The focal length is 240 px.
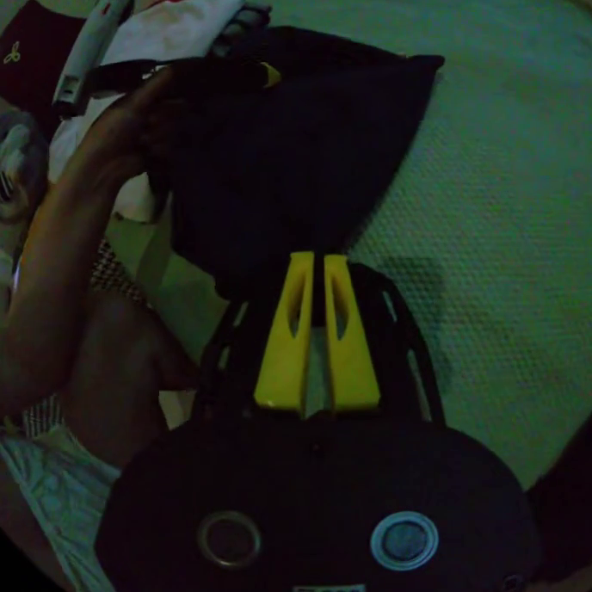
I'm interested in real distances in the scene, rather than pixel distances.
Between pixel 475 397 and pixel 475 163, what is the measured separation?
22.0 centimetres

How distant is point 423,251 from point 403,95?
0.563 feet

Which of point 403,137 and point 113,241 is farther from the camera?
point 113,241

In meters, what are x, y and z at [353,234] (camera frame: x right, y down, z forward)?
(0.052, -0.055, 0.208)

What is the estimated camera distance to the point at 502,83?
14.4 centimetres

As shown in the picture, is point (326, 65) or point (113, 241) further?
point (113, 241)

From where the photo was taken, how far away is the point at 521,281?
15.0 cm

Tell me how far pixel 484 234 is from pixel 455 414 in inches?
6.42

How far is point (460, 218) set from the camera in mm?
173

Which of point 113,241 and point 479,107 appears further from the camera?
point 113,241

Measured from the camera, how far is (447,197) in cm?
17.7

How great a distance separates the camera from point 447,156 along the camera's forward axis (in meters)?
0.176

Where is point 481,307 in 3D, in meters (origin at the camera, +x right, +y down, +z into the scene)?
(0.156, 0.014, 0.165)

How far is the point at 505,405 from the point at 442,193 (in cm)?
20.6

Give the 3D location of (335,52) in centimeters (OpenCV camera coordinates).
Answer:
(4.0, -31.0, 20.5)

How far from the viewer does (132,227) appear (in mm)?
356

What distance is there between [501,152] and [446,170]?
71 millimetres

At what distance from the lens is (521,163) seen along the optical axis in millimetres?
146

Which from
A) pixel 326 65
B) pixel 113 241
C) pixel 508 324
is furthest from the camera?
pixel 113 241

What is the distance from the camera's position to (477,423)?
0.162 meters

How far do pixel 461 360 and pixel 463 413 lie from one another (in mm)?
52

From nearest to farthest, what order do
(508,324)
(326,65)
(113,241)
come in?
1. (508,324)
2. (326,65)
3. (113,241)

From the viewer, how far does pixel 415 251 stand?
18.8 centimetres
